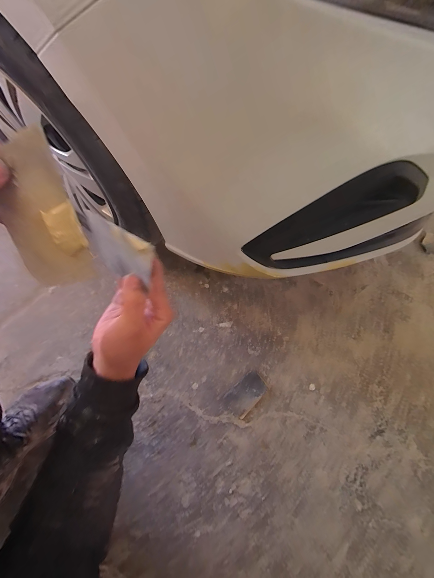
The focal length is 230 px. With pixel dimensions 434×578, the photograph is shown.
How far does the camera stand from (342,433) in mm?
603

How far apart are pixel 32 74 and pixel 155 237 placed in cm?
32.7

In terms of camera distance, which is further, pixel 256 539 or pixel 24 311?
pixel 24 311

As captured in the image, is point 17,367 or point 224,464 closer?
point 224,464

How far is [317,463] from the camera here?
57.6 centimetres

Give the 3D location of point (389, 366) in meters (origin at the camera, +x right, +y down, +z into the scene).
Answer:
(0.519, 0.235, 0.672)

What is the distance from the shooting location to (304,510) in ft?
1.744

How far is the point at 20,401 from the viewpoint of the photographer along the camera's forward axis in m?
0.581

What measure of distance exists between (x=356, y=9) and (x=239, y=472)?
2.546 ft

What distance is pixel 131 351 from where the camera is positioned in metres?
0.275

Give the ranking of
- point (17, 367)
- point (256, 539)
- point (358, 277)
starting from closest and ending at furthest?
point (256, 539)
point (17, 367)
point (358, 277)

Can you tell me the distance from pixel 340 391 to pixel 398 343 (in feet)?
0.819

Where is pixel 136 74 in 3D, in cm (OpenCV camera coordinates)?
(-8.9, -24.3, 26.6)

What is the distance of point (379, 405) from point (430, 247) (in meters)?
0.650

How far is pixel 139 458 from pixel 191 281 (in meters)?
0.490

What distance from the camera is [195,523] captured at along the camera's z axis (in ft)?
1.725

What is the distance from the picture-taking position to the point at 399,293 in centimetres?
77.6

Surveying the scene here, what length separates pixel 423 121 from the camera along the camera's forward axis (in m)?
0.229

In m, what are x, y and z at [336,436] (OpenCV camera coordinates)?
(0.321, 0.394, 0.602)

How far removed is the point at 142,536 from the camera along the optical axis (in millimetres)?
518

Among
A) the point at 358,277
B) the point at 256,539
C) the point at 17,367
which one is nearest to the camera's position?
the point at 256,539

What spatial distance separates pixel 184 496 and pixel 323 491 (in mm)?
333

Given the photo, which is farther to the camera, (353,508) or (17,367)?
(17,367)
